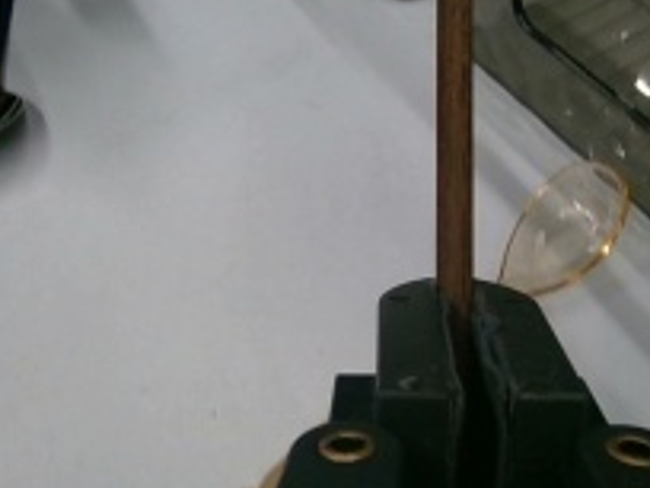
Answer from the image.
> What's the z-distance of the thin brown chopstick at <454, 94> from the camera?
Around 9.5 cm.
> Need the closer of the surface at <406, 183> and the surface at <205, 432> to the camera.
The surface at <205, 432>.
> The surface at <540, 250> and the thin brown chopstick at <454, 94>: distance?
Around 11.0 cm.
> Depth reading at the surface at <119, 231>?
Around 22.9 cm.
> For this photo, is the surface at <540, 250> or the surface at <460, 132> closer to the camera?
The surface at <460, 132>.
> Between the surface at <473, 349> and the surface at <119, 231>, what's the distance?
Around 16.6 cm.
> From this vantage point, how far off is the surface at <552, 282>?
Around 18.7 cm.
